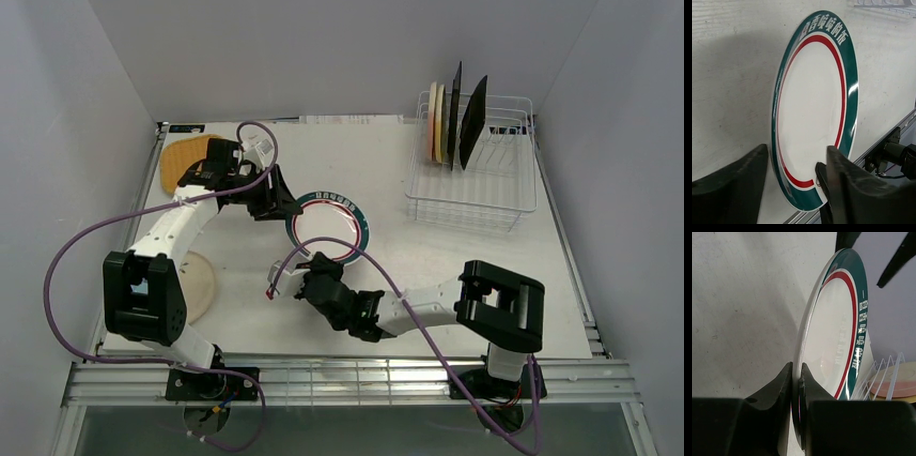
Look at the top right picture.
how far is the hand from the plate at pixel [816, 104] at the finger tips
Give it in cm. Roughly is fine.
around 10 centimetres

